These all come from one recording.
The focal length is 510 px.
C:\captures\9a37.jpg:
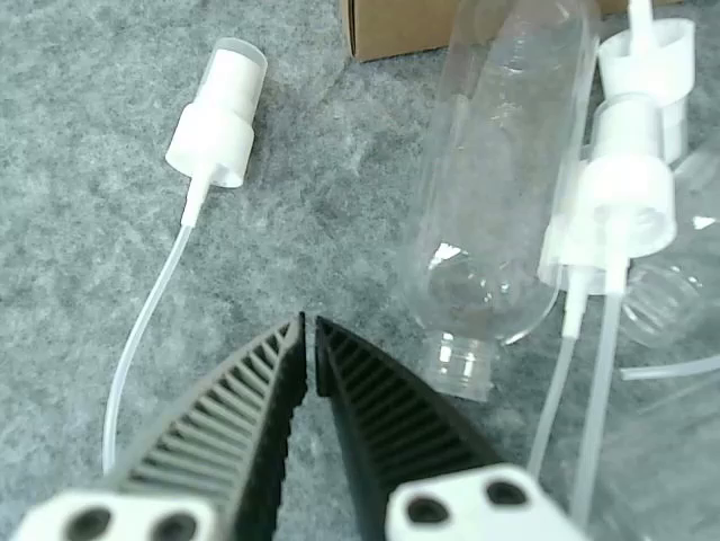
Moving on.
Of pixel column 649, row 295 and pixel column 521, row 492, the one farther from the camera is pixel column 649, row 295.
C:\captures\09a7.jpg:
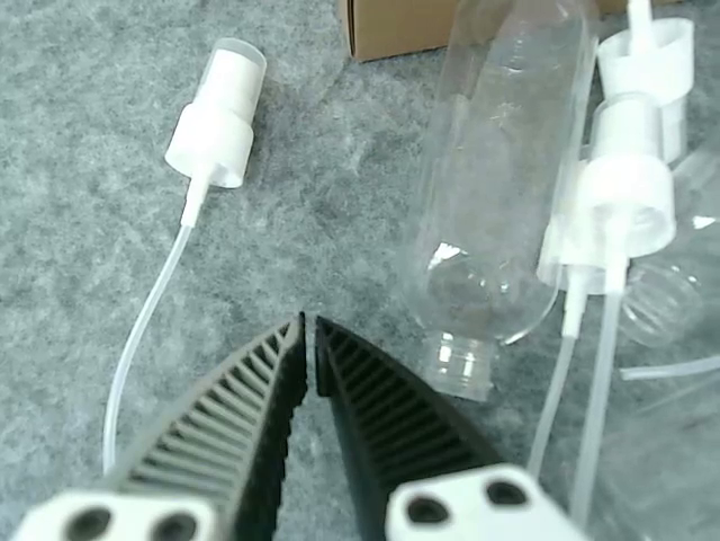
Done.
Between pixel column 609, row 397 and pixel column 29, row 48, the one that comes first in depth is pixel column 609, row 397.
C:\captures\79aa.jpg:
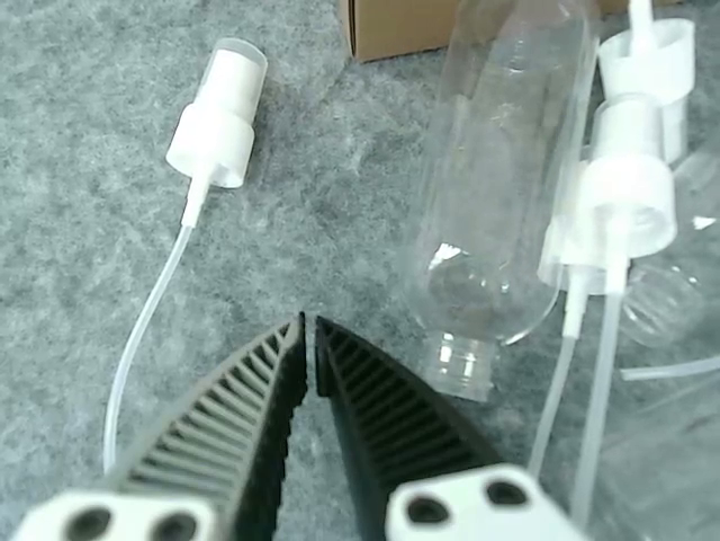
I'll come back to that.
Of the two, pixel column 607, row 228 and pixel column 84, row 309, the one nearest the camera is pixel column 607, row 228.
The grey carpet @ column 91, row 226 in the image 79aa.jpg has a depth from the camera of one hundred fifty-seven millimetres.
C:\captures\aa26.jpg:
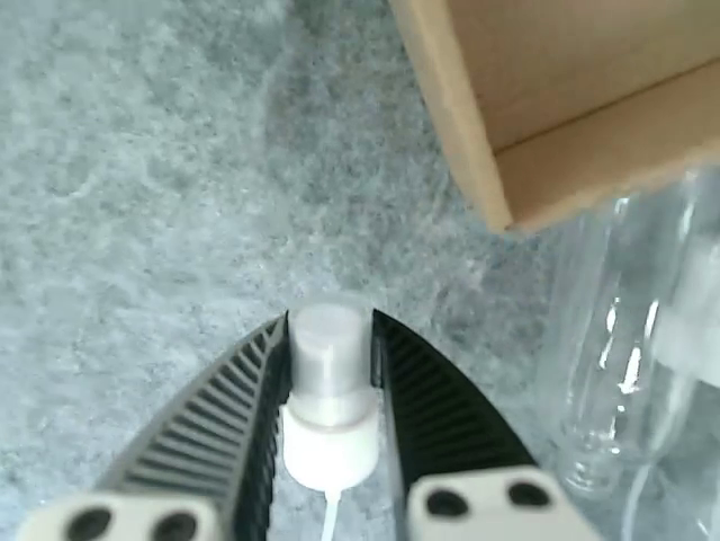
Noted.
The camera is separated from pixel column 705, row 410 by one hundred eighty millimetres.
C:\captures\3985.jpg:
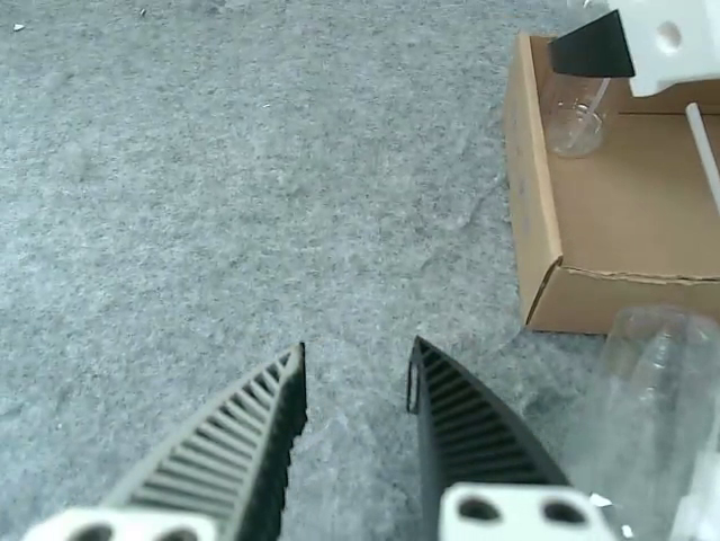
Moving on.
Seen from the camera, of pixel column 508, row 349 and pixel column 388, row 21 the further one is pixel column 388, row 21.
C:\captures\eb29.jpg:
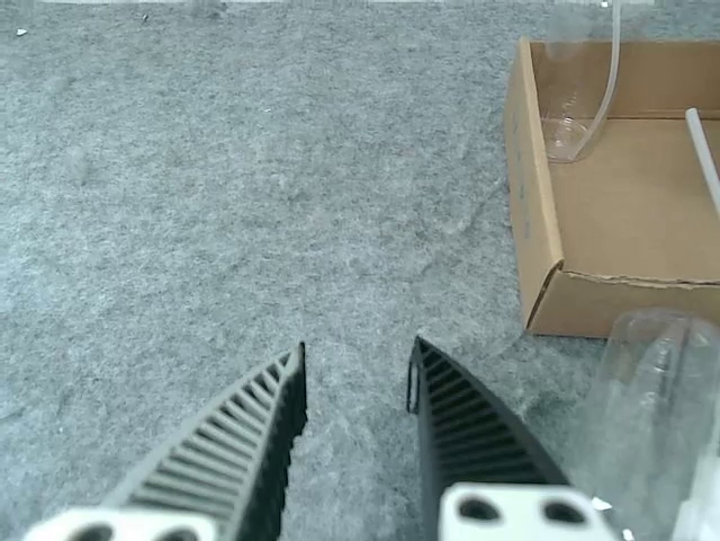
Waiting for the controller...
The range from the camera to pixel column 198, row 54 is three hundred seventy-six millimetres.
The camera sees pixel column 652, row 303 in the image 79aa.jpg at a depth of one hundred forty-four millimetres.
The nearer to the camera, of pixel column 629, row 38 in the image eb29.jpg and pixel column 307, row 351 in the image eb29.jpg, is pixel column 307, row 351 in the image eb29.jpg.
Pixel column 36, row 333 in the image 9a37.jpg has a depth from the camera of one hundred forty-eight millimetres.
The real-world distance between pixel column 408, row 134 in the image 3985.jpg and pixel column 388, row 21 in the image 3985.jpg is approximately one hundred thirty-one millimetres.
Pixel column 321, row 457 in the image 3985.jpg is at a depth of one hundred ninety-eight millimetres.
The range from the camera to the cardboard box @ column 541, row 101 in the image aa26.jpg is one hundred forty-three millimetres.
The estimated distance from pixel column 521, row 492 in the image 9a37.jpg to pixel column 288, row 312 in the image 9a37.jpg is eighty-six millimetres.
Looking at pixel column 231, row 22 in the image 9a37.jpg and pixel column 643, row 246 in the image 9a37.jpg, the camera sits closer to pixel column 643, row 246 in the image 9a37.jpg.
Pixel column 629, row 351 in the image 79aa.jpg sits one hundred forty millimetres from the camera.
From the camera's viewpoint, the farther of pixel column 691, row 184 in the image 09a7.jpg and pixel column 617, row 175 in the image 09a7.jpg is pixel column 691, row 184 in the image 09a7.jpg.
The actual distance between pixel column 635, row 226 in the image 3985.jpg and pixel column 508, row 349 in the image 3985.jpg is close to ninety-seven millimetres.
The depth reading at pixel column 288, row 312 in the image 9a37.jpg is one hundred forty-seven millimetres.
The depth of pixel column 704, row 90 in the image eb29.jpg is two hundred eighty-one millimetres.
